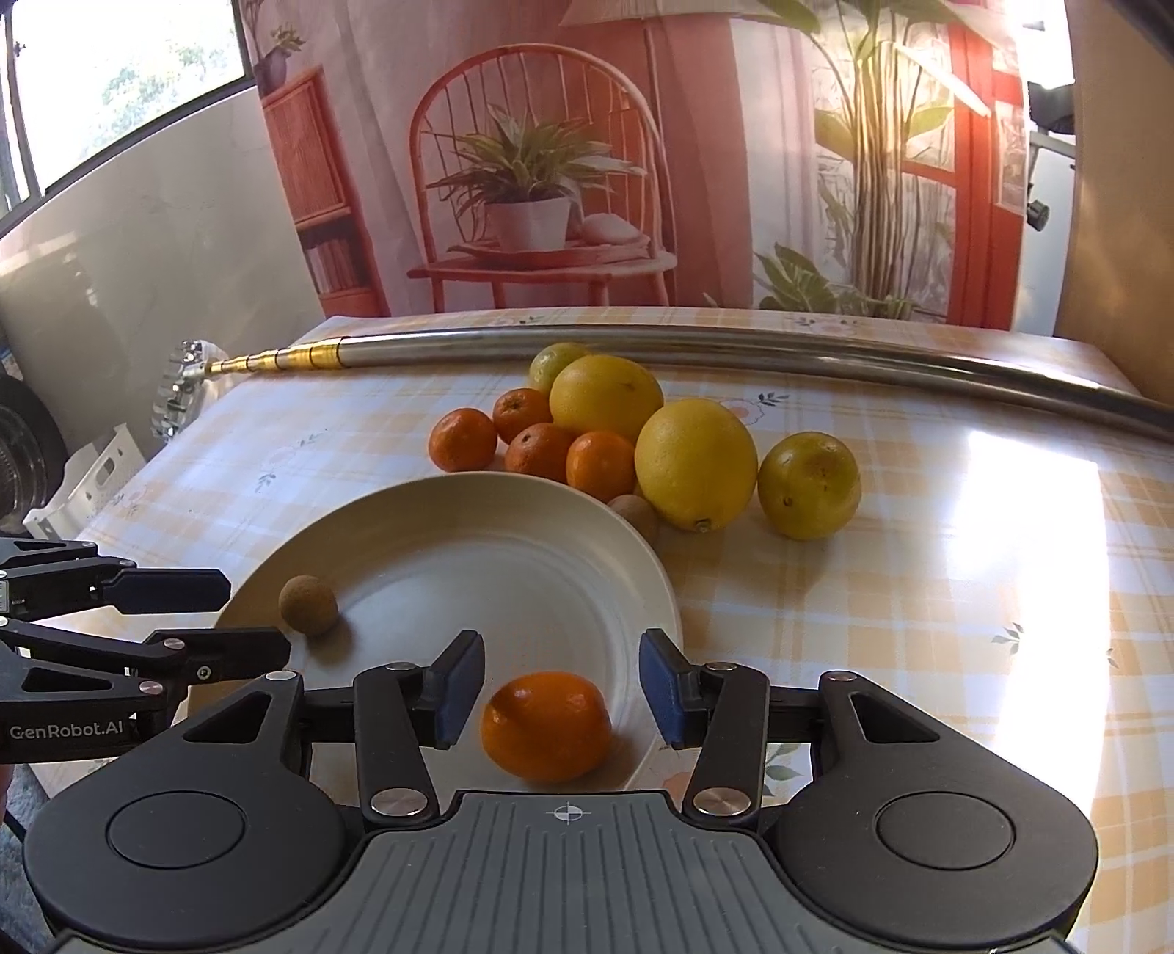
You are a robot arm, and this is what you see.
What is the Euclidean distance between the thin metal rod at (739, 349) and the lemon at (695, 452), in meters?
The distance is about 0.160 m.
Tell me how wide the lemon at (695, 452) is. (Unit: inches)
My estimate is 2.0 in.
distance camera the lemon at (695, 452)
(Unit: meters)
0.217 m, roughly.
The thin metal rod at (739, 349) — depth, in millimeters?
It's 339 mm away.
